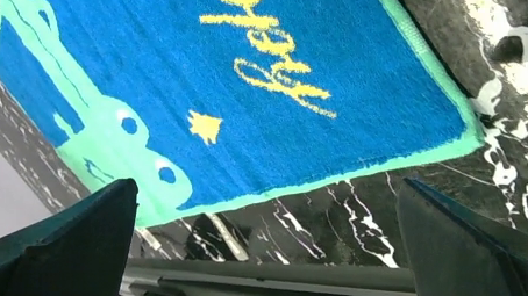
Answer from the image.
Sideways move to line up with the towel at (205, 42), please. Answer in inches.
Left: 1.3 in

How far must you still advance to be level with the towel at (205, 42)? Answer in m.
About 0.118 m

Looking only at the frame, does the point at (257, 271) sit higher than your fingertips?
No

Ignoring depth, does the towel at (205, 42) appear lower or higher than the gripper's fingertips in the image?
Higher

